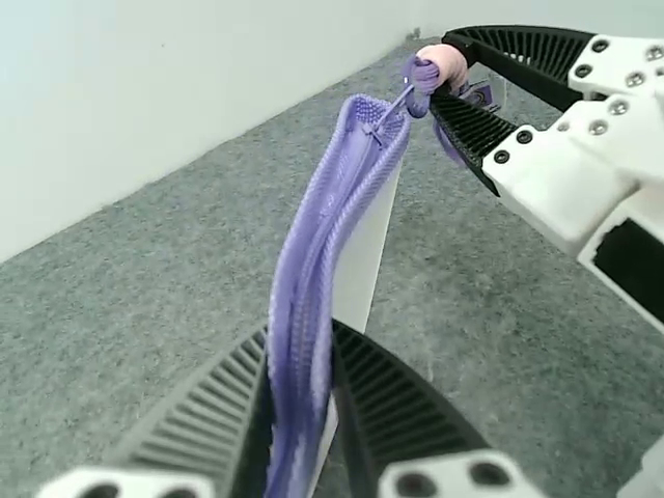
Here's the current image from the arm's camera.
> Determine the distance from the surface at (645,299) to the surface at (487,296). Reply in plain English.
Just about 0.217 m.
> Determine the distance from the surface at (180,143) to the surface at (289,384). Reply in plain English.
Just about 0.451 m.
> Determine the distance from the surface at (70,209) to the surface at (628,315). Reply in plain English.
Just about 0.499 m.
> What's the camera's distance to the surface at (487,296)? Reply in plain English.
Its depth is about 0.372 m.
